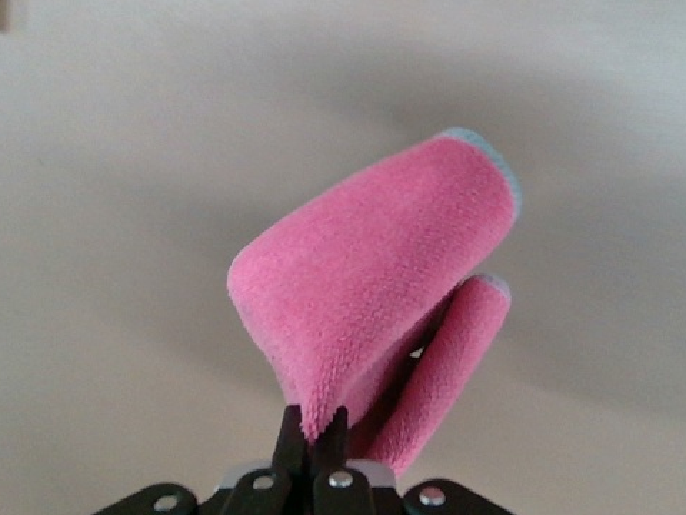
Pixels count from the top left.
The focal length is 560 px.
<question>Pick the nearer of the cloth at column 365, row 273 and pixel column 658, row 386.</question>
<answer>cloth at column 365, row 273</answer>
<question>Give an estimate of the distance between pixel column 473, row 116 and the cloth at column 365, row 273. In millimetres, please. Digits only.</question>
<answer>160</answer>
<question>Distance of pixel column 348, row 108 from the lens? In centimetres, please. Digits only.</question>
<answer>33.1</answer>
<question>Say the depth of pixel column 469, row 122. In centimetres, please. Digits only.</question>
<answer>30.5</answer>
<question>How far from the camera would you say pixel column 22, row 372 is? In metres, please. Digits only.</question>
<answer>0.526</answer>
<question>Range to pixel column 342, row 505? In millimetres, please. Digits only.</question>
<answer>108</answer>
